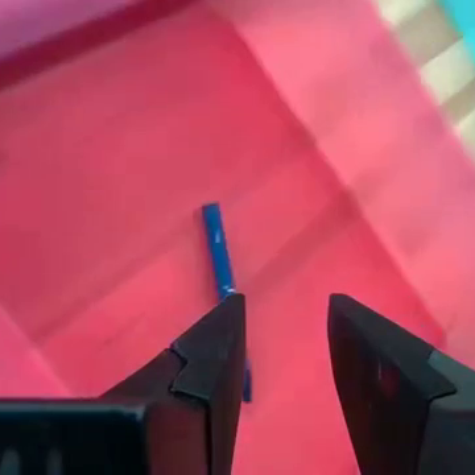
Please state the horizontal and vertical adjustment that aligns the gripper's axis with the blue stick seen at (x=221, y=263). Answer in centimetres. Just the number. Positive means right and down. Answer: (-2.6, 2.1)
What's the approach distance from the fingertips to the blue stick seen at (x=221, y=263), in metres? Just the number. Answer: 0.085
